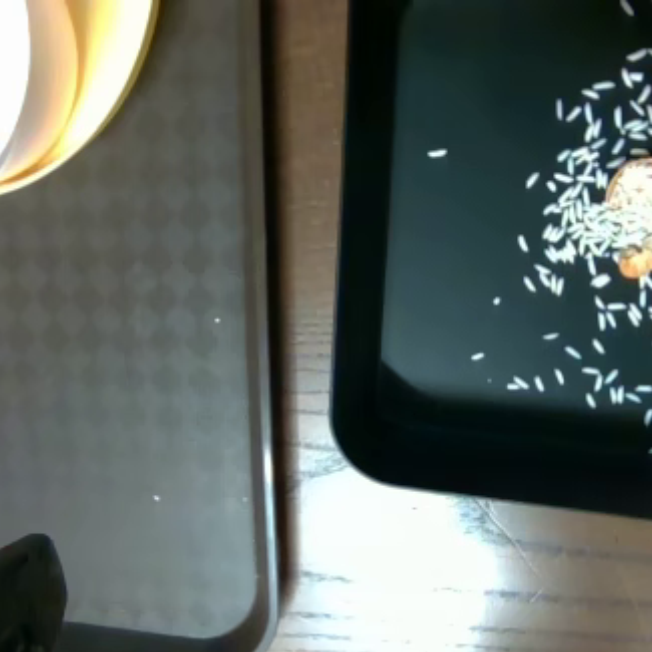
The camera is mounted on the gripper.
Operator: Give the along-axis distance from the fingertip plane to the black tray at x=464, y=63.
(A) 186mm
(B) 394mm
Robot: (A) 186mm
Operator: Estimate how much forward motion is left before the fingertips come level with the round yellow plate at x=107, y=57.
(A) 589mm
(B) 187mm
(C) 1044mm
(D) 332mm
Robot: (B) 187mm
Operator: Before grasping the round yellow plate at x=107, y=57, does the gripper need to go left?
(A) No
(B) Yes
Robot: (B) Yes
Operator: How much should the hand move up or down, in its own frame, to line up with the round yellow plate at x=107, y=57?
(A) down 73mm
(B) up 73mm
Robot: (B) up 73mm
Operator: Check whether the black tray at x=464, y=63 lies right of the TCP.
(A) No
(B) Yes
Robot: (B) Yes
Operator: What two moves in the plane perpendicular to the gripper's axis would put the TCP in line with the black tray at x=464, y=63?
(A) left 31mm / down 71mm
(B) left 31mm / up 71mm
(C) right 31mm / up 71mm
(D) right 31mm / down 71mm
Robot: (C) right 31mm / up 71mm
